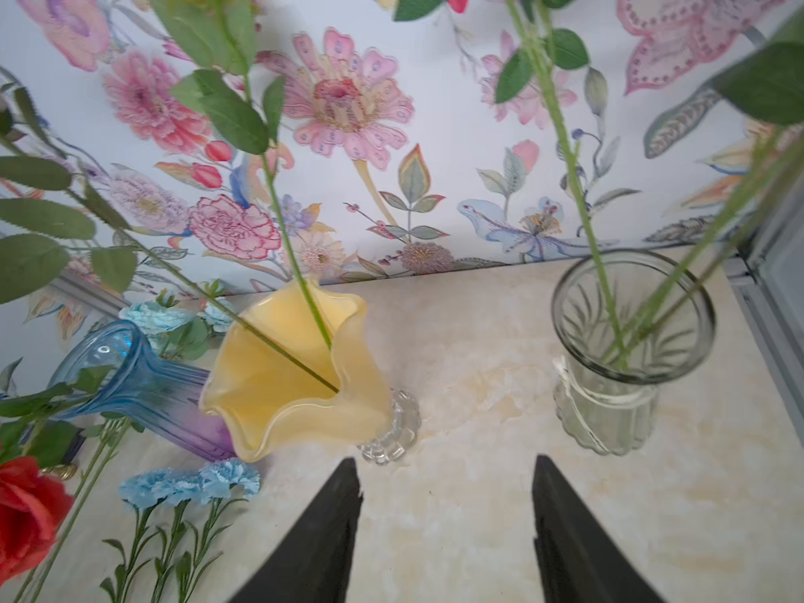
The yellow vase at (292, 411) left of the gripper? Yep.
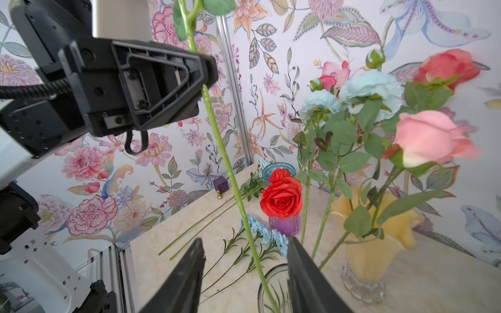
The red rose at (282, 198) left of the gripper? Nope.
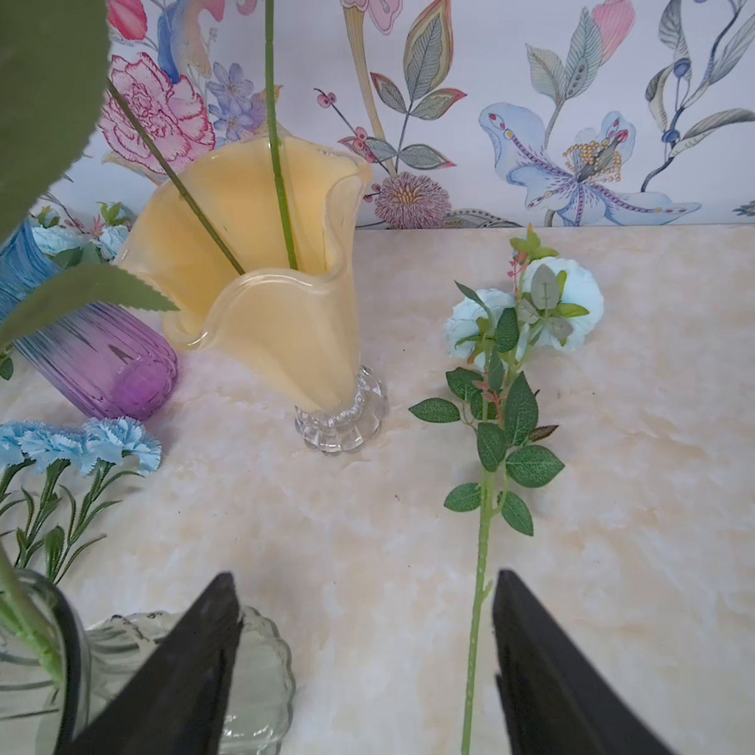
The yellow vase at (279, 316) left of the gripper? Yep.
